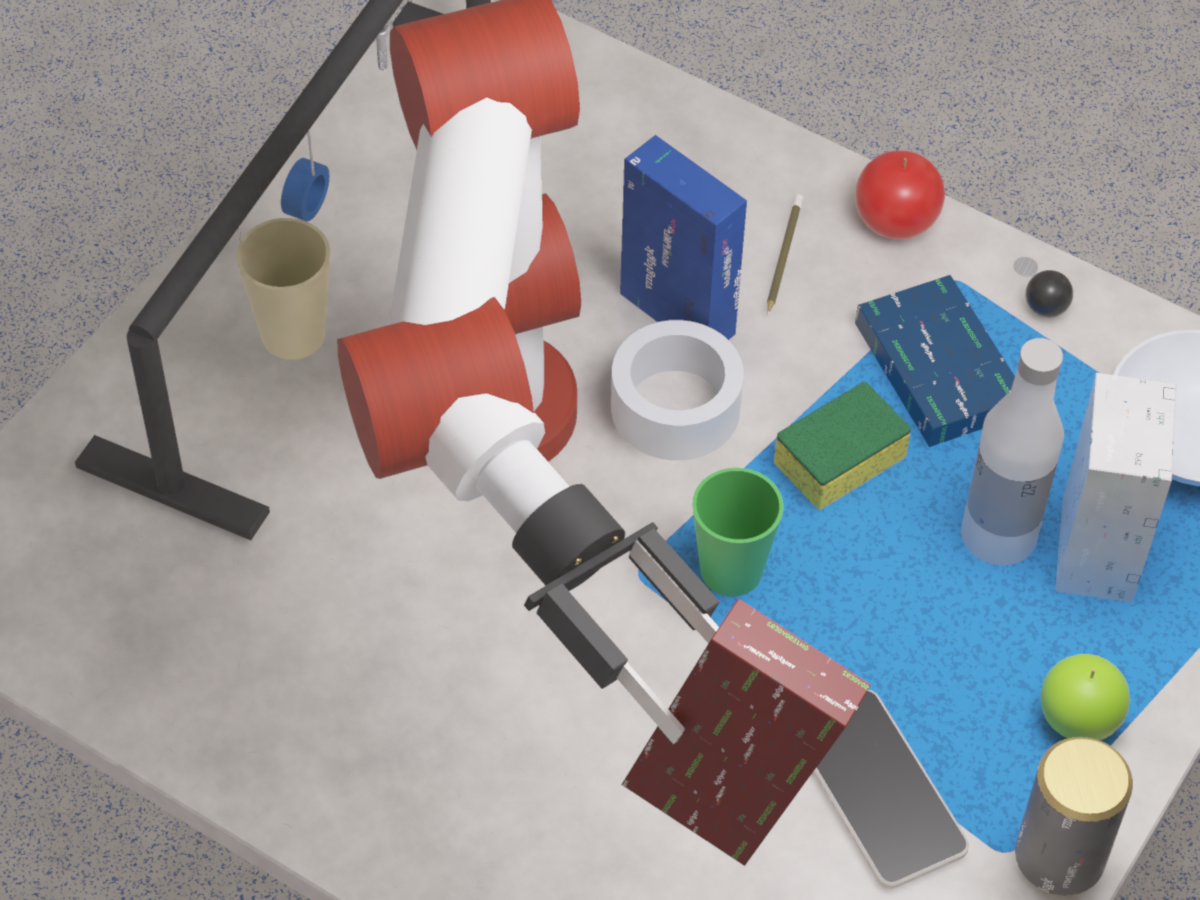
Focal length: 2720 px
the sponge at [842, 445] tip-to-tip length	0.1m
